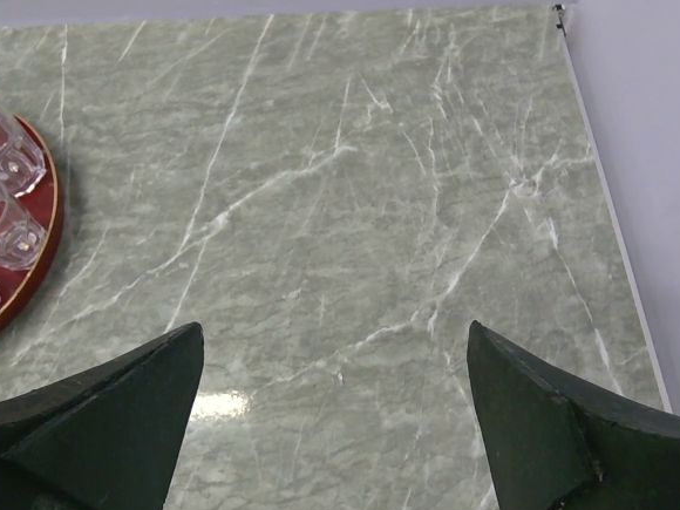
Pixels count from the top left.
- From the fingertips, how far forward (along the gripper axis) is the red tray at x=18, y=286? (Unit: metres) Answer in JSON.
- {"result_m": 0.172}
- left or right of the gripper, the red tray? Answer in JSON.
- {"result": "left"}
